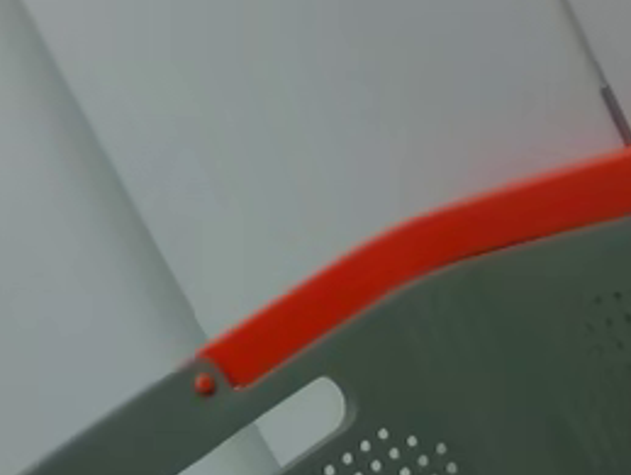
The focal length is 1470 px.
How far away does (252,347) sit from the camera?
0.634m

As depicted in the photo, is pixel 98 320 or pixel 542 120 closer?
pixel 542 120

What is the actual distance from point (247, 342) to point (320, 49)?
0.474 feet

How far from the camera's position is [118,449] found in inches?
23.25

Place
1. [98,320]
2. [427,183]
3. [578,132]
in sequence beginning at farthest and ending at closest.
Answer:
1. [98,320]
2. [427,183]
3. [578,132]

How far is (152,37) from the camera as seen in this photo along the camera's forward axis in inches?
30.63

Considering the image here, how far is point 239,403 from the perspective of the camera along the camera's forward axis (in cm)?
62.4

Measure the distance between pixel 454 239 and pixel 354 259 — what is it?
0.045 metres

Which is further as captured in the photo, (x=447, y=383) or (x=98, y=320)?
(x=98, y=320)

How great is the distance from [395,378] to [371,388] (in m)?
0.012

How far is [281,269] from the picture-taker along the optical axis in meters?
0.790

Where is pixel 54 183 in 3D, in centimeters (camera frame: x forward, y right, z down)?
(87.4, -15.5, -3.2)

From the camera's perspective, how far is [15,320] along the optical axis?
86.0cm

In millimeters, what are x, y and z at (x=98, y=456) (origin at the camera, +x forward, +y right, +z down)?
(585, -87, 88)

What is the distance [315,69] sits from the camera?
69.6cm

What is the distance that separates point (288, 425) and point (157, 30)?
0.256 meters

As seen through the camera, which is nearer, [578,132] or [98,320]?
[578,132]

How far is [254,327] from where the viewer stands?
0.636 m

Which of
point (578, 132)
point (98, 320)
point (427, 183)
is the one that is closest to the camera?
point (578, 132)

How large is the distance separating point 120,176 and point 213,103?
121mm

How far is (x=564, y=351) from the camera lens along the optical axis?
62.9cm

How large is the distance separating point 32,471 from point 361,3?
0.249m

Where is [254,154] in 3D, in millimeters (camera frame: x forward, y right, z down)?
(761, -31, -43)
